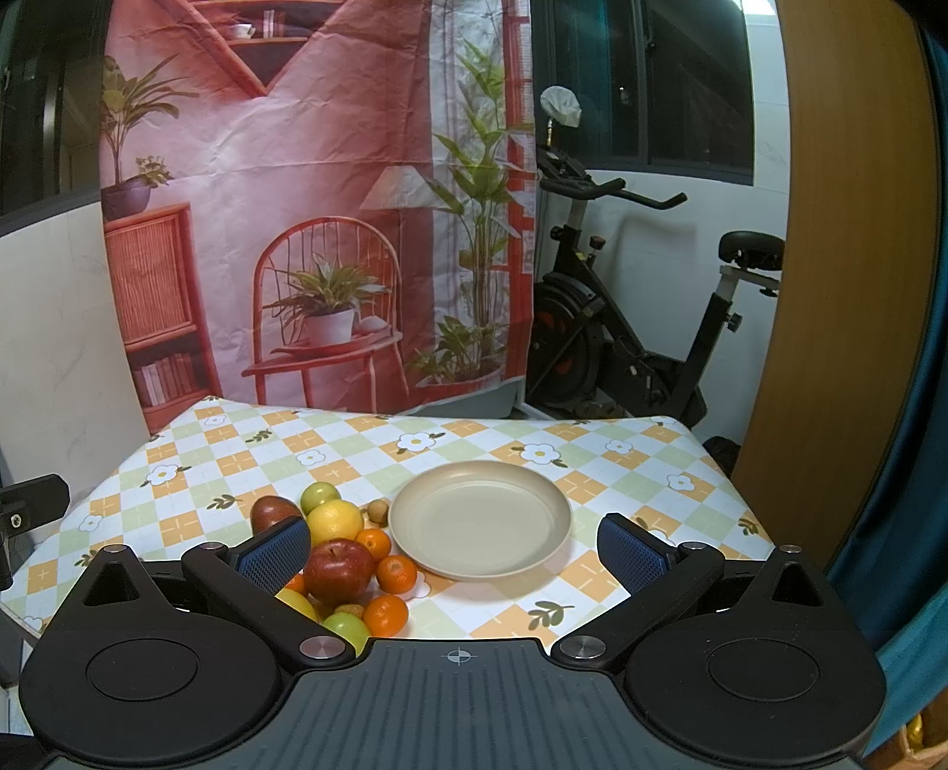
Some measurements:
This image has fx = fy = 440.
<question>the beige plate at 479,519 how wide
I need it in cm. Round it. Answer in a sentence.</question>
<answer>Edge to edge, the beige plate at 479,519 spans 20 centimeters.</answer>
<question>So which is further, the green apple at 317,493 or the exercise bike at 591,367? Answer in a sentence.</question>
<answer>Ranking the green apple at 317,493 and the exercise bike at 591,367 by depth, the farther comes out as the exercise bike.</answer>
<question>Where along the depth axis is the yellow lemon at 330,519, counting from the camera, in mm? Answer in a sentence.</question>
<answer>Along the camera's viewing axis, the yellow lemon at 330,519 is 422 millimeters out.</answer>
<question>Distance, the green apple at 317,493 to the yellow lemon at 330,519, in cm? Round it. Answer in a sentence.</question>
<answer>The distance of the green apple at 317,493 from the yellow lemon at 330,519 is about 6 centimeters.</answer>
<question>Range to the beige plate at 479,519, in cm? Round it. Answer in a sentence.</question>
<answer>From the viewpoint of this photo, the beige plate at 479,519 is 49 centimeters away.</answer>
